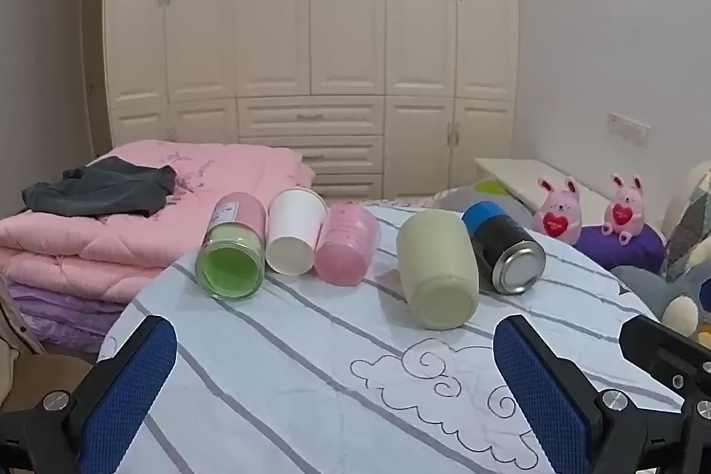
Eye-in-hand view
Carrying the dark blue-topped can at pixel (509, 257) to the white paper cup at pixel (297, 212) means a horizontal move to the left in the frame.
Since the pink cup at pixel (349, 234) won't move, the dark blue-topped can at pixel (509, 257) must go to the left in the image to meet it.
